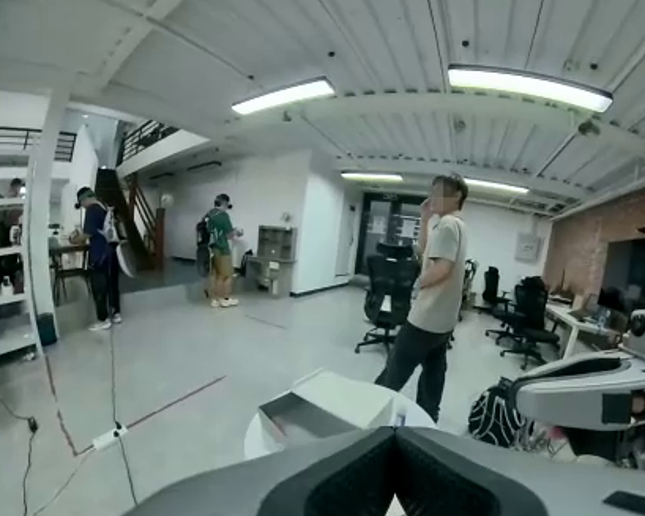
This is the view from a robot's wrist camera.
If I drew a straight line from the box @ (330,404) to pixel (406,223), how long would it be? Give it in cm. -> Roughly 480.5 centimeters.
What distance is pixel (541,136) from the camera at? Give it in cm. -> It's 201.6 centimeters away.
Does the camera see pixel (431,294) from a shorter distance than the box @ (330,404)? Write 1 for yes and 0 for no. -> 0
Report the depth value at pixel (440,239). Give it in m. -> Maybe 1.103 meters.
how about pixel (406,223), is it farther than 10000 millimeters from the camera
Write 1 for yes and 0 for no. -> 0
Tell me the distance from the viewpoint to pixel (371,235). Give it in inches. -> Depth: 210.0 inches.
